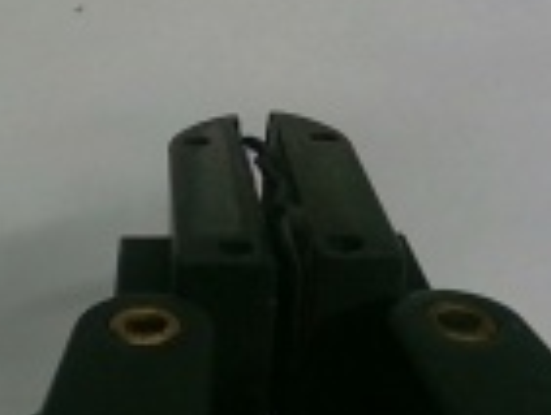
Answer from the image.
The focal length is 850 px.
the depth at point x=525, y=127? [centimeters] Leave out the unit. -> 18.2
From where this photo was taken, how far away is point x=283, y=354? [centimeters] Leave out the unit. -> 8.2
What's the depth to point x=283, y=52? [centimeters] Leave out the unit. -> 18.3
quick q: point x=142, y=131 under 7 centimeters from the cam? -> No.
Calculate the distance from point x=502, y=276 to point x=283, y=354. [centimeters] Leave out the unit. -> 9.4
